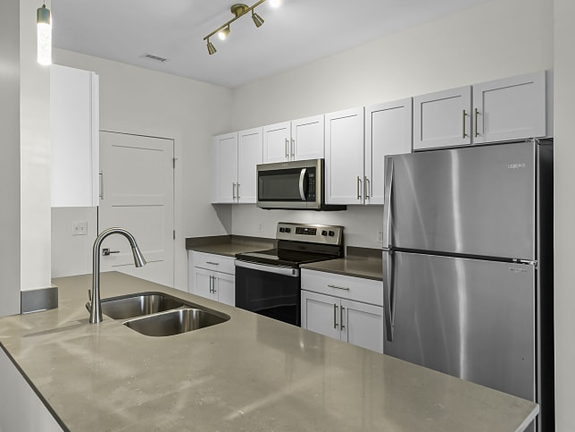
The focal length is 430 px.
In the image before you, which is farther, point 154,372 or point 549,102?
point 549,102

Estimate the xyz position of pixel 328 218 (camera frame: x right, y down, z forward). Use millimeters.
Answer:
(353, 21, 3952)

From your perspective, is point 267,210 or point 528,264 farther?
point 267,210

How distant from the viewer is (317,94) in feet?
13.2

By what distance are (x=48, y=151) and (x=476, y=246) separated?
83.2 inches

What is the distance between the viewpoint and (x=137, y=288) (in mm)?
2462

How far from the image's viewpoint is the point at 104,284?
259 cm

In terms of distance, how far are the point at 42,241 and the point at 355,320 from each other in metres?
2.04

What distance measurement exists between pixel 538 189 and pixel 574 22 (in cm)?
72

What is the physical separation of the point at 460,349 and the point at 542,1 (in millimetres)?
2122

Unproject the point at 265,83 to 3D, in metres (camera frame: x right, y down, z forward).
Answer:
(-0.24, -1.40, 4.51)

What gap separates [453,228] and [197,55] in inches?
106

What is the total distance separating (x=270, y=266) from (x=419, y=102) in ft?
5.43

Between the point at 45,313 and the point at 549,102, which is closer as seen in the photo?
the point at 45,313

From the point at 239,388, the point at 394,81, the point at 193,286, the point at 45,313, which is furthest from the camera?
the point at 193,286

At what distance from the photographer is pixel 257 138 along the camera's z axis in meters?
4.16

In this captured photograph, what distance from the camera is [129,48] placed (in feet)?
11.7

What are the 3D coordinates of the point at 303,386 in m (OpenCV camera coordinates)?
(0.04, 0.46, 1.20)

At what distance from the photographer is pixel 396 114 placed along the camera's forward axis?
10.1ft

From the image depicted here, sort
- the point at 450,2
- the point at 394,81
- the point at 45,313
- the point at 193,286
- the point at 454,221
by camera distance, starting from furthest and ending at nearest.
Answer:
the point at 193,286 → the point at 394,81 → the point at 450,2 → the point at 454,221 → the point at 45,313

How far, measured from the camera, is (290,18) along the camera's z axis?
3052mm

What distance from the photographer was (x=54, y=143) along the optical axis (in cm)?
220

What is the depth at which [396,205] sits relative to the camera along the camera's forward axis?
252 cm
